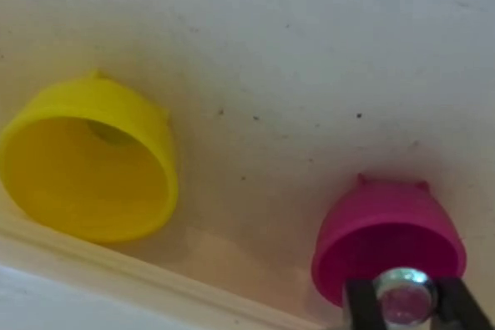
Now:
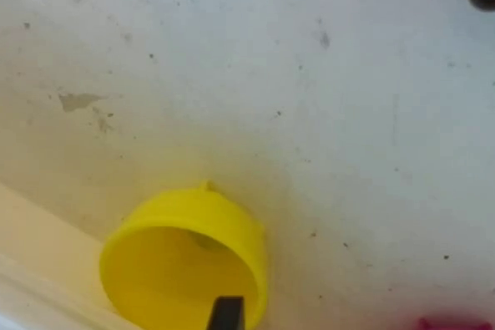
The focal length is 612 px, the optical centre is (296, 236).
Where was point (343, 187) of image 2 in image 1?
[238, 55]
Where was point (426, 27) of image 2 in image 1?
out of view
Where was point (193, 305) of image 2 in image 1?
[106, 201]
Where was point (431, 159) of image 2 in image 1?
[321, 8]
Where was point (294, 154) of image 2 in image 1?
[179, 25]
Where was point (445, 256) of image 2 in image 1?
[358, 115]
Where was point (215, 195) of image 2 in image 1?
[107, 82]
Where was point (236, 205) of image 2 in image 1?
[134, 91]
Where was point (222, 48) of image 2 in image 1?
out of view
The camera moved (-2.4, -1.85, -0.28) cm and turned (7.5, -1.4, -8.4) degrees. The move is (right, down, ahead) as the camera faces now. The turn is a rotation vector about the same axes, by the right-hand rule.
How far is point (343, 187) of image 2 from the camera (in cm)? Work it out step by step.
Same point in image 1: (238, 55)
Lens distortion: small
With the camera's turn undone = (238, 55) rotated by (-7.5, 1.4, 8.4) degrees = (275, 134)
Shift in x = 275 − 343 = -68 px
Pixels from centre = 275 − 296 = -21 px
Depth = (focal length × move right − pixels from centre × move ahead) / shift = (612 × (-2.4) − (-21) × (-0.28)) / (-68) = (-1468.8 − 5.88) / (-68) = -1474.68 / (-68) = 21.7 cm
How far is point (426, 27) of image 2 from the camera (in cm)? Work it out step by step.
Same point in image 1: out of view, so can't triangulate
Depth ≈ 17.9 cm
